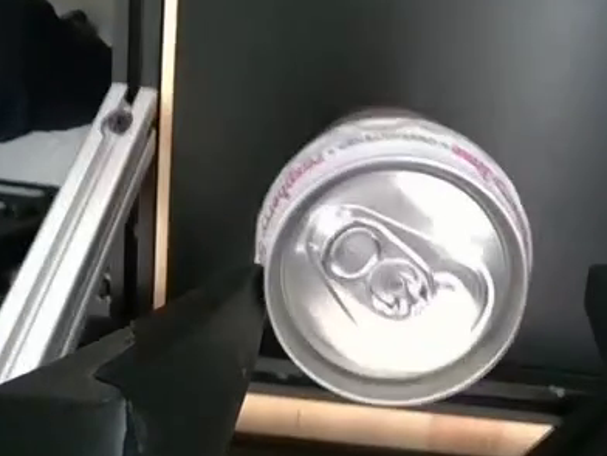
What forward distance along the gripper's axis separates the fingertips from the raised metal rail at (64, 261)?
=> Close to 0.07 meters.
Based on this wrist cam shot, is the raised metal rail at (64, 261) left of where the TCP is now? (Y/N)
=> Y.
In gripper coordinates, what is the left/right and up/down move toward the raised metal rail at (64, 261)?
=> Shift 0.13 meters left and 0.03 meters down.
